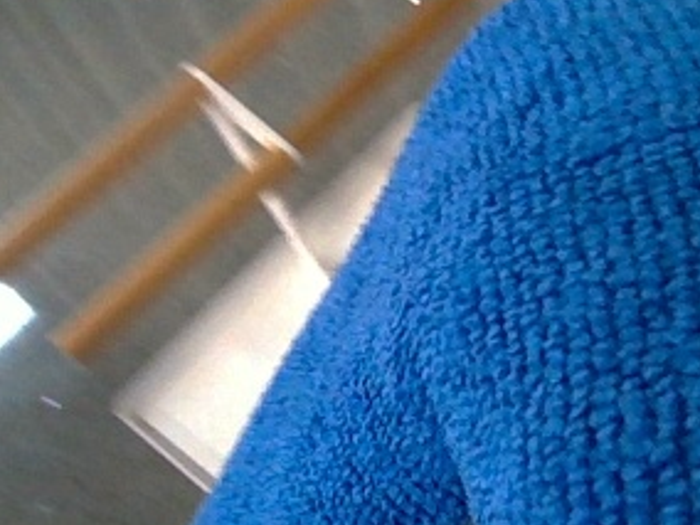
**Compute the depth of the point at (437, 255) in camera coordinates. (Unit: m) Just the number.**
0.084

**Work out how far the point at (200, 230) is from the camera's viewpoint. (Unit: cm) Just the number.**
41.9

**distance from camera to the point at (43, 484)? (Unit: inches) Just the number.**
19.4

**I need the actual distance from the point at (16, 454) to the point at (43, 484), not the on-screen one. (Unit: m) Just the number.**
0.033

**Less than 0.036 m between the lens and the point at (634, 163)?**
No.

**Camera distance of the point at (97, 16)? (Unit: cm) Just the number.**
90.3

